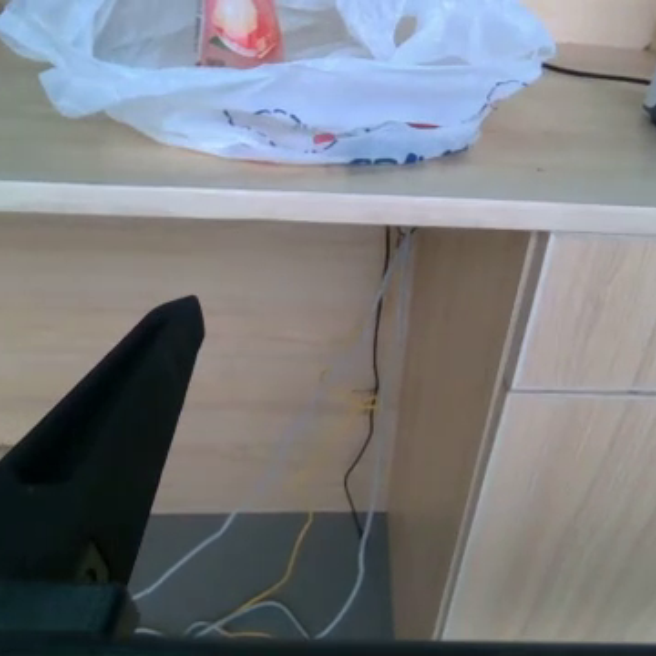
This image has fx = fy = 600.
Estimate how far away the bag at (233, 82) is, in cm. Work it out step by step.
Real size ≈ 30.7 cm
Endpoints: (41, 82), (533, 82)
Size in the image = 533 − 41 = 492 px
Distance = focal length × real size / size in the image = 600 × 30.7 / 492 = 37.4 cm
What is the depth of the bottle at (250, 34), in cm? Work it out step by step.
Real size ≈ 5.9 cm
Endpoints: (199, 34), (281, 34)
Size in the image = 281 − 199 = 82 px
Distance = focal length × real size / size in the image = 600 × 5.9 / 82 = 43.2 cm
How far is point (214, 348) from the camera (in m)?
0.998
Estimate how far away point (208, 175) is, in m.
0.360
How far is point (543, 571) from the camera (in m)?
0.620
